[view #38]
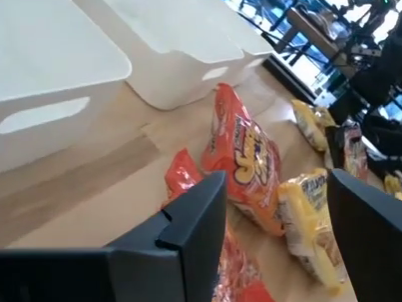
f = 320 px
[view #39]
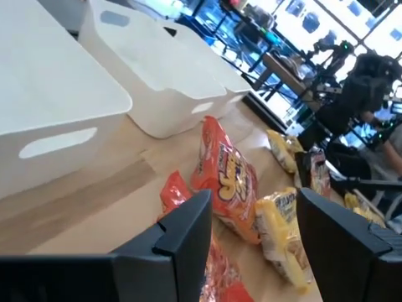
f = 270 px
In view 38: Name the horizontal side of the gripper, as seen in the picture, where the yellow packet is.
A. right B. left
A
